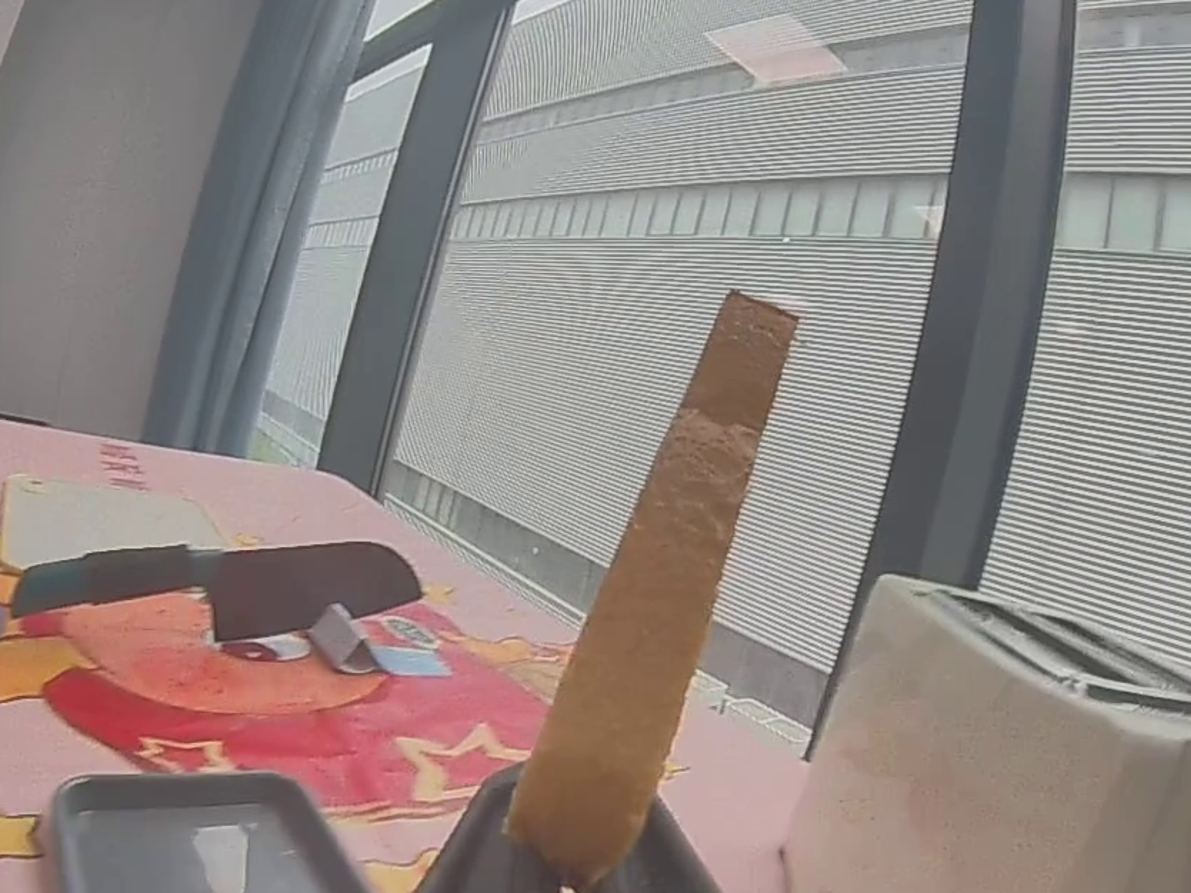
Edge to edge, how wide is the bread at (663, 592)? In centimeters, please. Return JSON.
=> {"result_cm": 1.2}
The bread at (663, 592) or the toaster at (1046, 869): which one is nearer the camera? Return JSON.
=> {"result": "bread"}
